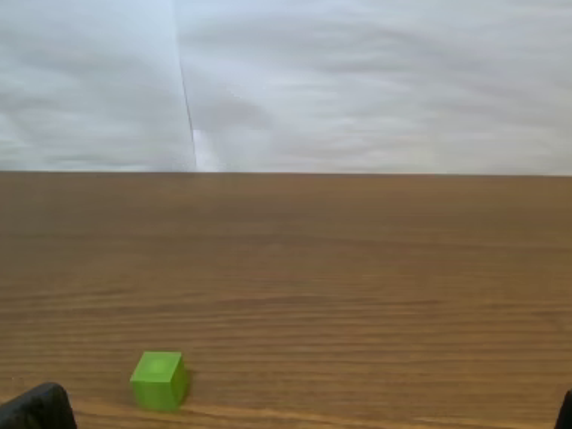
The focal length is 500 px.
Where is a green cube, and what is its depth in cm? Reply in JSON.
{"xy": [157, 379], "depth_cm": 31.0}
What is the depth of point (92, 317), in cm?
40.4
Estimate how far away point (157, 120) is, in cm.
62.8
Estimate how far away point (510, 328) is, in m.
0.372
